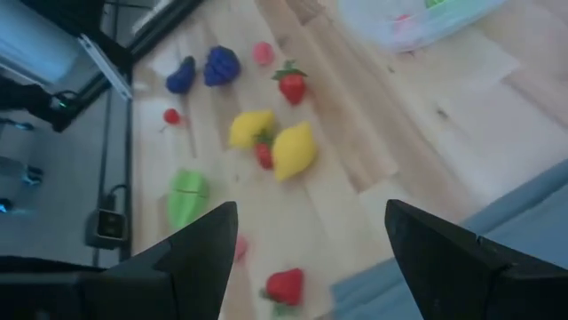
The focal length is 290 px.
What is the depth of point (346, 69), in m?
0.339
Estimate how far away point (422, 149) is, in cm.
25.8
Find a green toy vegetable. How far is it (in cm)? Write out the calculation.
Pixel: (188, 196)
Edge pixels: (168, 196), (206, 205)
Size in the image = sqrt((206 - 168)**2 + (205 - 196)**2) = 39 px
Real size ~ 4.7 cm
Distance from the camera = focal length * real size / size in the image = 290 * 4.7 / 39 = 34.9 cm
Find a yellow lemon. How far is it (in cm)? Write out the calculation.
Pixel: (295, 149)
Edge pixels: (284, 129), (301, 171)
Size in the image = sqrt((301 - 284)**2 + (171 - 129)**2) = 45 px
Real size ~ 4.6 cm
Distance from the camera = focal length * real size / size in the image = 290 * 4.6 / 45 = 29.6 cm
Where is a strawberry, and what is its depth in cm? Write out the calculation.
Pixel: (288, 76)
Edge pixels: (280, 70), (303, 95)
Size in the image = sqrt((303 - 280)**2 + (95 - 70)**2) = 34 px
Real size ~ 4.0 cm
Distance from the camera = focal length * real size / size in the image = 290 * 4.0 / 34 = 34.1 cm
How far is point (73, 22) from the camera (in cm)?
56.5
